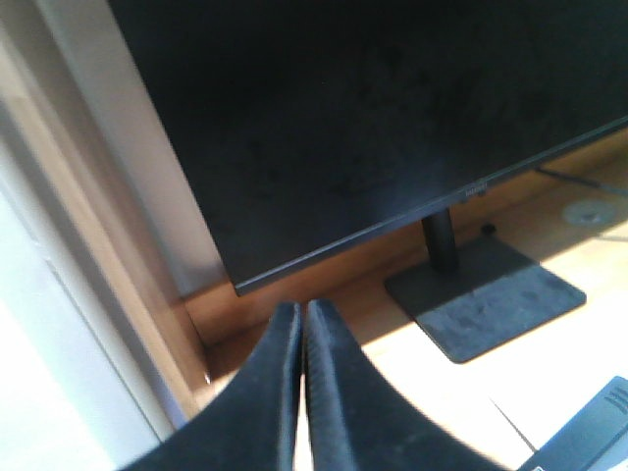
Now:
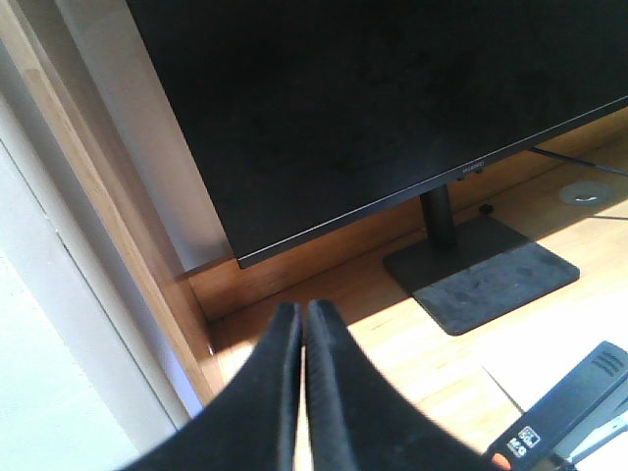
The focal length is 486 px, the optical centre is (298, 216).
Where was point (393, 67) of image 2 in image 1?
[393, 89]
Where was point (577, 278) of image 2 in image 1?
[584, 302]
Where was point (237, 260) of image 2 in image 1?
[234, 287]
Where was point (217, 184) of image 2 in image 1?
[213, 210]
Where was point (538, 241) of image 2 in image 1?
[542, 264]
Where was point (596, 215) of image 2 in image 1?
[601, 236]
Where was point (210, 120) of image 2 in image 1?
[206, 144]
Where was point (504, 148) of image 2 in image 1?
[507, 170]
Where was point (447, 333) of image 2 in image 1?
[451, 360]
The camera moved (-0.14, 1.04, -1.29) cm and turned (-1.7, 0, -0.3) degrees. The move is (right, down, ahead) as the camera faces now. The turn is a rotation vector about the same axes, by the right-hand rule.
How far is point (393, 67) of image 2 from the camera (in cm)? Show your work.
In image 1: (393, 89)
Lens distortion: small
Without the rotation = (393, 89) rotated by (1.7, 0, 0.3) degrees = (394, 74)
Disparity in y = 74 - 67 = 7 px, too small to triangulate
Depth ≈ 45.2 cm
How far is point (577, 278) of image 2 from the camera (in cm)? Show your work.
In image 1: (584, 302)
Lens distortion: small
Without the rotation = (584, 302) rotated by (1.7, 0, 0.3) degrees = (582, 289)
Disparity in y = 289 - 278 = 11 px
Pixels from centre = 289 - 216 = 73 px
Depth = (focal length * move down - pixels from centre * move ahead) / disparity = (486 * 1.04 - 73 * (-1.29)) / 11 = (505.44 - (-94.17)) / 11 = 599.61 / 11 = 54.5 cm
